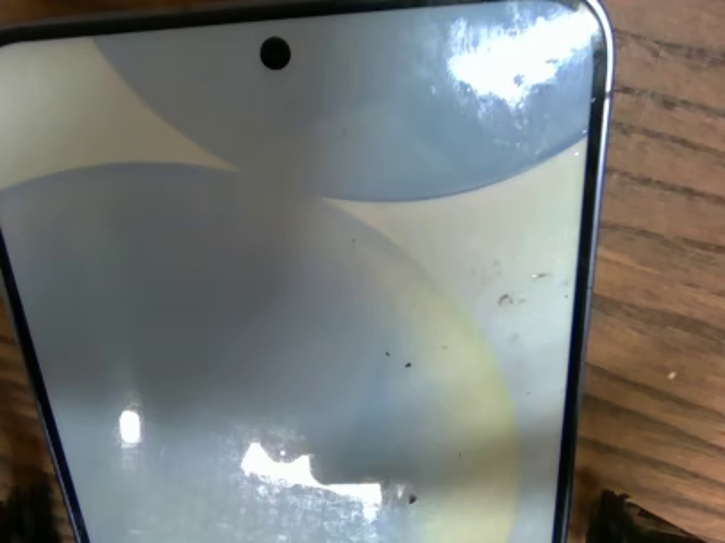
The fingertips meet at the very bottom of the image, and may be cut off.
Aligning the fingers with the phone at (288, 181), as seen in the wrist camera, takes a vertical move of 2.2 inches up.
